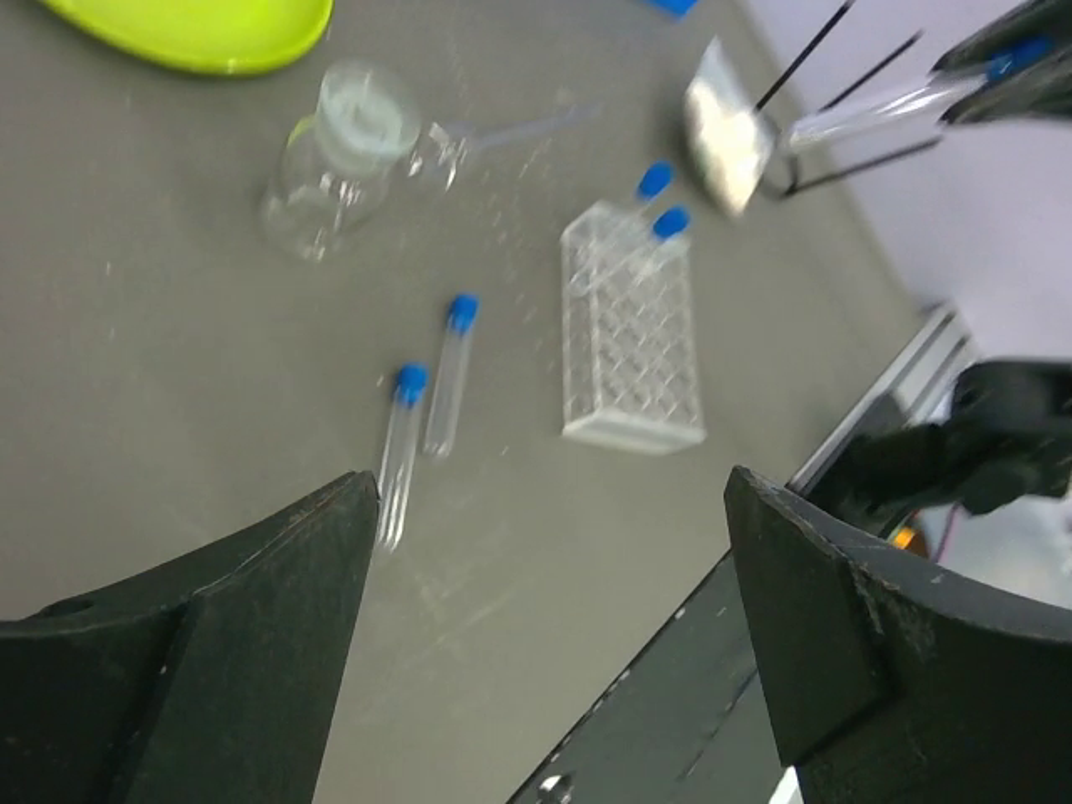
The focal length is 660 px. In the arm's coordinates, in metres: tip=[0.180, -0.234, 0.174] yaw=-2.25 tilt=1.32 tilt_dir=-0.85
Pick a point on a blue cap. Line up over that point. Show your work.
Blue cap: pixel (466, 305)
Going straight down, the gripper lands at: (340, 572)
Offset right in the image ≈ 0.044 m
Offset up in the image ≈ 0.136 m
Image right, in the arm's axes = (cos(yaw), sin(yaw)) = (cos(-2.25), sin(-2.25)) = (-0.628, -0.778)
Image up, in the arm's axes = (-sin(yaw), cos(yaw)) = (0.778, -0.628)
Move = offset right × image right + offset up × image up = 0.044 × (-0.628, -0.778) + 0.136 × (0.778, -0.628) = (0.078, -0.120) m
Goal = tip + move = (0.180, -0.234) + (0.078, -0.120) = (0.258, -0.354) m
Distance to move = √(0.078² + (-0.120)²) = 0.143 m
Lined up already (within 0.02 m)? 0.143 ≥ 0.02, so no
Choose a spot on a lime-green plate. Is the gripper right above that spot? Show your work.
Lime-green plate: pixel (221, 37)
Going straight down, the gripper lands at: (340, 572)
Offset right in the image ≈ -0.091 m
Offset up in the image ≈ 0.237 m
Image right, in the arm's axes = (cos(yaw), sin(yaw)) = (cos(-2.25), sin(-2.25)) = (-0.628, -0.778)
Image up, in the arm's axes = (-sin(yaw), cos(yaw)) = (0.778, -0.628)
Move = offset right × image right + offset up × image up = -0.091 × (-0.628, -0.778) + 0.237 × (0.778, -0.628) = (0.242, -0.078) m
Goal = tip + move = (0.180, -0.234) + (0.242, -0.078) = (0.422, -0.312) m
Distance to move = √(0.242² + (-0.078)²) = 0.254 m
Lined up (within 0.02 m)? 0.254 ≥ 0.02, so no
